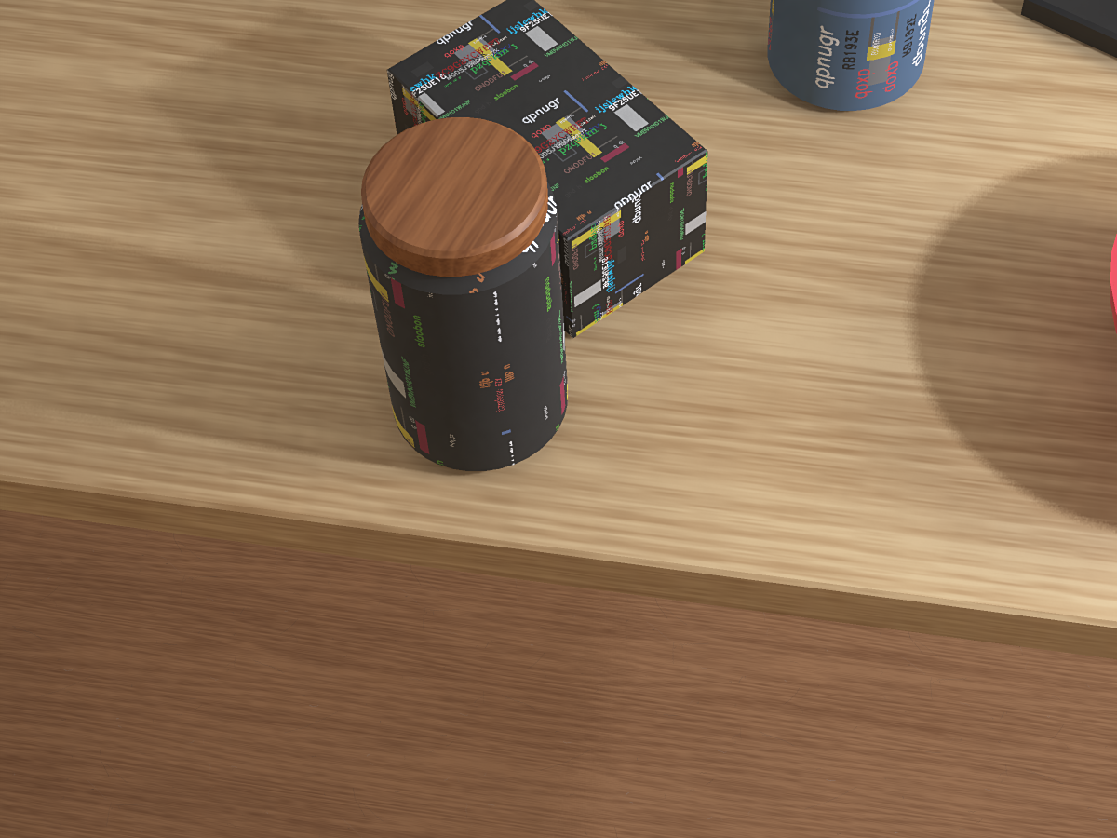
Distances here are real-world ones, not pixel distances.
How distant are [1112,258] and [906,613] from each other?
0.172 meters

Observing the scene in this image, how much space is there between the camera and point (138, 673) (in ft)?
5.774

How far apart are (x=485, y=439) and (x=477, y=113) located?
0.154 m

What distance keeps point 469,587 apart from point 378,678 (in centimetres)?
11.8

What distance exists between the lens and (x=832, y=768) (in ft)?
5.523

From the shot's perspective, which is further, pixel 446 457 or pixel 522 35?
pixel 522 35

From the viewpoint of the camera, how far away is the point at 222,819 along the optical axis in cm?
167.9

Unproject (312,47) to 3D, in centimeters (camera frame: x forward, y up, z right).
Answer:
(102.3, 19.0, -12.6)

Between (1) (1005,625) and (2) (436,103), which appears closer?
(1) (1005,625)

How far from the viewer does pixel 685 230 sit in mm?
912

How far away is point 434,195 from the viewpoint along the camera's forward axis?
2.511 feet

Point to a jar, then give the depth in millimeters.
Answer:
(466, 291), 763 millimeters

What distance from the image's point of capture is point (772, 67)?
3.250ft

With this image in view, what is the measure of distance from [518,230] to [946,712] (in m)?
1.063

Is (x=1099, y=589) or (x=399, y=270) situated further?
(x=1099, y=589)

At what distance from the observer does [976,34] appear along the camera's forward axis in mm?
1009

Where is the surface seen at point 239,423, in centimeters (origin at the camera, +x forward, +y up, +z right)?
(89.2, -0.2, -14.2)

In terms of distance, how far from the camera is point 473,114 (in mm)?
895
